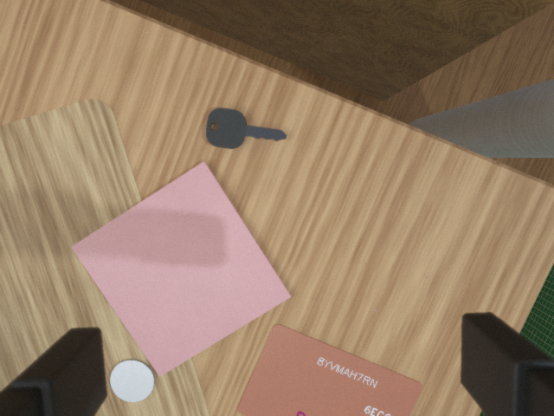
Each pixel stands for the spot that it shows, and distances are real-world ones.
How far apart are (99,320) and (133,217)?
0.193 ft

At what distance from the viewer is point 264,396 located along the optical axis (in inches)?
9.68

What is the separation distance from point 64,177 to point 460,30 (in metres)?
0.459

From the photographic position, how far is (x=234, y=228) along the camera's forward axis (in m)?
0.234

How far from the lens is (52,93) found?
232mm

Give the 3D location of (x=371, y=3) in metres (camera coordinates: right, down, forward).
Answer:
(0.112, -0.240, 0.542)

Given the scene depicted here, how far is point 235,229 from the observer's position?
0.234 meters

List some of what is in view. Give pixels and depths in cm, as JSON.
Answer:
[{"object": "card", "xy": [322, 381], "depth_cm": 24.4}, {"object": "key", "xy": [235, 129], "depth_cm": 22.8}, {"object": "coin", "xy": [132, 380], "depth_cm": 24.5}, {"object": "tile", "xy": [182, 269], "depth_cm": 23.7}]

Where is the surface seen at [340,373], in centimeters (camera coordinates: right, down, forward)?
(3.4, 8.8, 24.4)

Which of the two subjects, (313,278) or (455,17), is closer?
(313,278)

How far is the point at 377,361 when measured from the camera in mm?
243

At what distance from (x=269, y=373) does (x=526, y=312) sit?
0.138 metres

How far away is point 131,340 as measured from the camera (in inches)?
9.62

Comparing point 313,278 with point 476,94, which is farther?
point 476,94

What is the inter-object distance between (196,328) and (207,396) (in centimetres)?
3.9

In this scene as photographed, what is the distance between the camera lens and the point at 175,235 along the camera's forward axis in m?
0.235

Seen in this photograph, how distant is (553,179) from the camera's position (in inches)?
42.44
